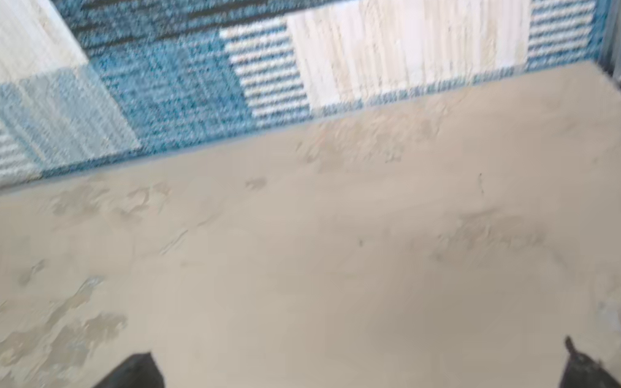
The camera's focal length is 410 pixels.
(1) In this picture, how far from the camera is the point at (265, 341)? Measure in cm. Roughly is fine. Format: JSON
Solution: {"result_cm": 32}
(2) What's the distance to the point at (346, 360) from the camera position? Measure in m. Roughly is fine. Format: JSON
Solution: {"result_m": 0.29}
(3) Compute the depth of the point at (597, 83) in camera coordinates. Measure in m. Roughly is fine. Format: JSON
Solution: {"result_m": 0.38}
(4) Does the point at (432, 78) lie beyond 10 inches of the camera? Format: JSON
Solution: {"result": true}
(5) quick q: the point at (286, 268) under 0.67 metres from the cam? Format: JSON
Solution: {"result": true}
